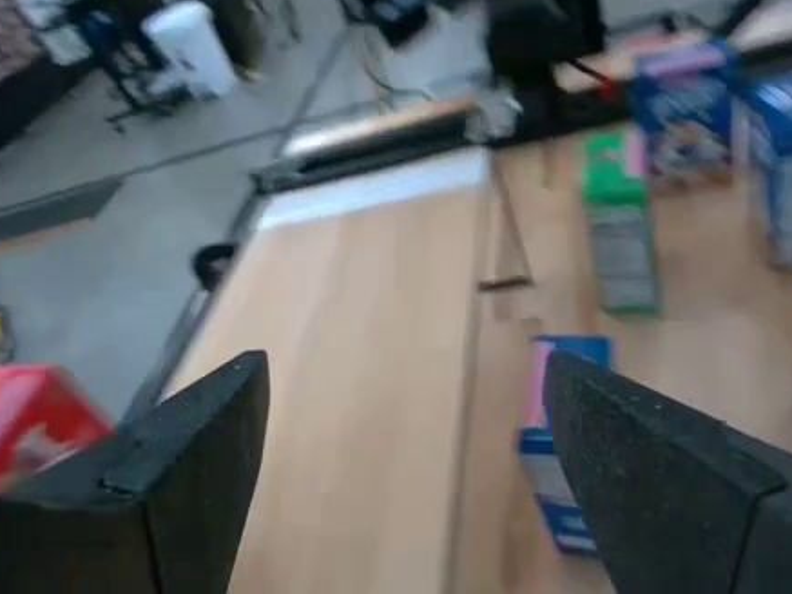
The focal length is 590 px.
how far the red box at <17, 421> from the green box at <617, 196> ~0.361 m
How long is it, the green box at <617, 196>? ~0.133 m
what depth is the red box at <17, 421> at ~0.201 m
